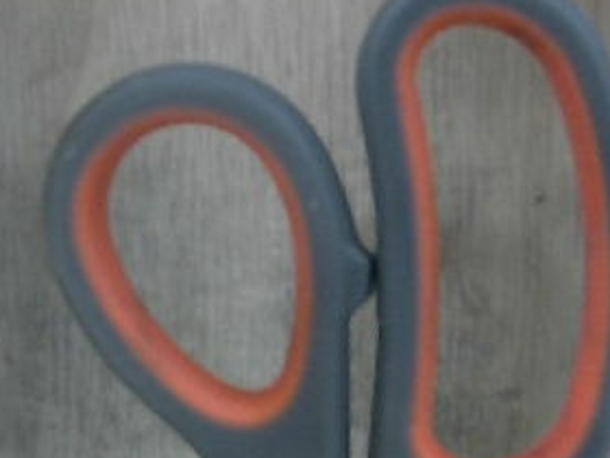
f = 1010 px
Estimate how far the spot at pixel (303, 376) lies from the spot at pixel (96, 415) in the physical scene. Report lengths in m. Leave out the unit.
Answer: 0.085
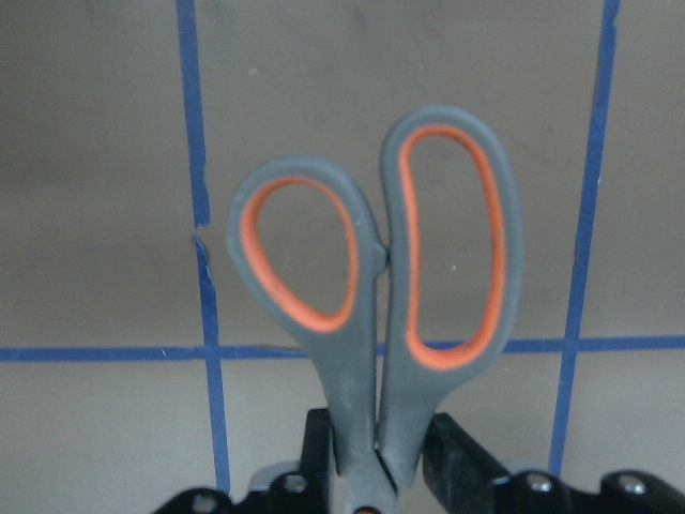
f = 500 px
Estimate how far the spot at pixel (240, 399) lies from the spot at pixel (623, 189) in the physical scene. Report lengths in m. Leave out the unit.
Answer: 0.281
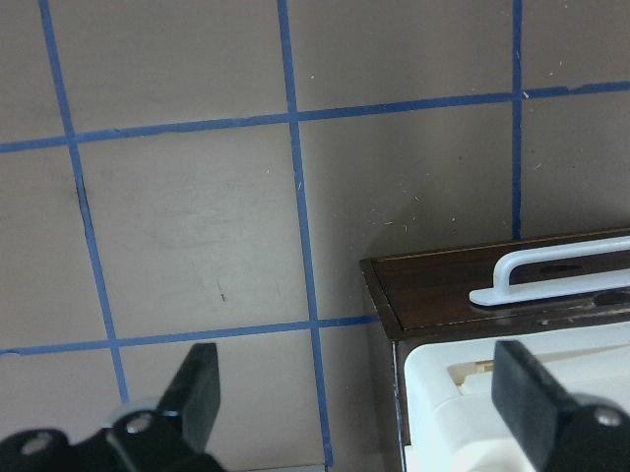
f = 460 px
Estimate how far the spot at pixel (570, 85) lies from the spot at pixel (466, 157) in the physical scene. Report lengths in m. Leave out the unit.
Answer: 0.131
